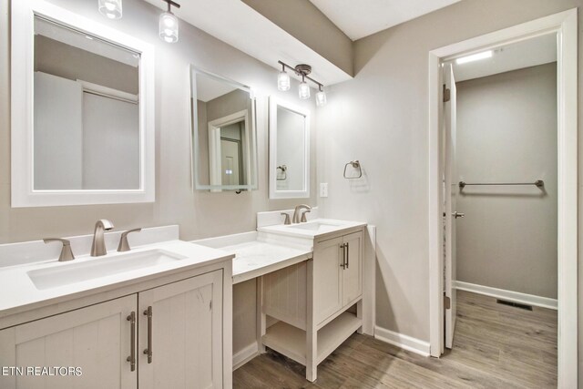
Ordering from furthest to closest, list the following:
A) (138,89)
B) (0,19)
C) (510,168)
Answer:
(510,168), (138,89), (0,19)

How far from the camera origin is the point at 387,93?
2.08m

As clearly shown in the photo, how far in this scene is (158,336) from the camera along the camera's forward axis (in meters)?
0.96

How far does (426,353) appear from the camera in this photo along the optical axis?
1.87 m

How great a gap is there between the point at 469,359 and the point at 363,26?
257 cm

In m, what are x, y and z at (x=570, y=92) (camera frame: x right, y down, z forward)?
(1.50, -0.55, 1.41)

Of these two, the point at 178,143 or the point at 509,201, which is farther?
the point at 509,201

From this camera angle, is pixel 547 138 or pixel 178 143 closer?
pixel 178 143

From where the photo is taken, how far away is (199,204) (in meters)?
1.59

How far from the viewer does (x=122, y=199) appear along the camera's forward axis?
127 centimetres

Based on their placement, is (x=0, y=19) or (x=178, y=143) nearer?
(x=0, y=19)

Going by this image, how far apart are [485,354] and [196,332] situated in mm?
2044

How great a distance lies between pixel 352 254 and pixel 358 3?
1777 millimetres

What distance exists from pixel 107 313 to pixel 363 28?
2.40 m

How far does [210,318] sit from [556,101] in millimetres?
3550

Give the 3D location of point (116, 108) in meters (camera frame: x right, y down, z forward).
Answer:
(-0.85, -0.41, 1.27)

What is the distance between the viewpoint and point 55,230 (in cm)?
109

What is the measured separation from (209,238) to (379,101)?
1.67 meters

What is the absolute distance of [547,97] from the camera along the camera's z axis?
2.60 m

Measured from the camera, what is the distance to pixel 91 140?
3.92ft

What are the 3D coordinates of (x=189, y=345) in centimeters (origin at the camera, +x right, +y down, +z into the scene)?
(-41, 60, 104)

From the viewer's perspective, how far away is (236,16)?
1.47 m

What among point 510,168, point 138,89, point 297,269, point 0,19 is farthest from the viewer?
point 510,168
